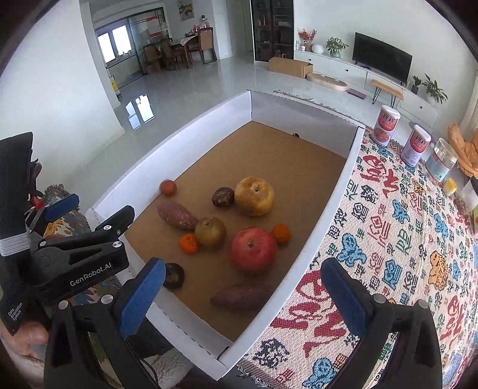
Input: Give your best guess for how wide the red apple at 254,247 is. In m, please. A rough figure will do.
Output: 0.06 m.
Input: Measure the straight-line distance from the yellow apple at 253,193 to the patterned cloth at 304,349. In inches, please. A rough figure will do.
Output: 10 in.
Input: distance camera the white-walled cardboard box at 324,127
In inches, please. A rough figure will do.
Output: 14 in.
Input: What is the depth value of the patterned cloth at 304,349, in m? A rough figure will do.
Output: 0.19 m.
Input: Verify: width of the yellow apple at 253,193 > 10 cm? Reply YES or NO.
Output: NO.
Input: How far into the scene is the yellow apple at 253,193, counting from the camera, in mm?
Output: 280 mm.
